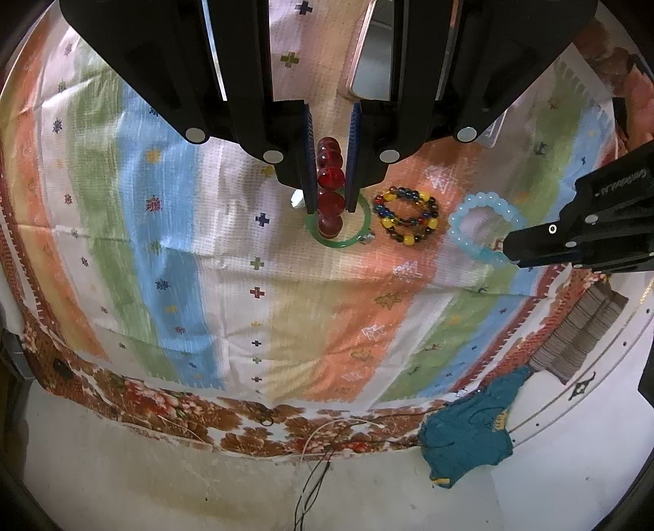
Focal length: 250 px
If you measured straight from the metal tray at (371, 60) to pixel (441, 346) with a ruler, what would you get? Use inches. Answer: 19.1
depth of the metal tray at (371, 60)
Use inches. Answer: 5.4
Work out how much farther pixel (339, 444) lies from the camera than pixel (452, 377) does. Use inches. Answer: 6.0
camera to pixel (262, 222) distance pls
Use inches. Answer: 10.8
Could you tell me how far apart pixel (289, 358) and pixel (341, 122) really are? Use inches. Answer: 15.0
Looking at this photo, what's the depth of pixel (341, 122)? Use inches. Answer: 8.7
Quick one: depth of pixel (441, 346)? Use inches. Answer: 17.7
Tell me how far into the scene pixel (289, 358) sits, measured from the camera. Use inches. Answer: 16.8
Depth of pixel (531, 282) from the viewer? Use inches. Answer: 14.7
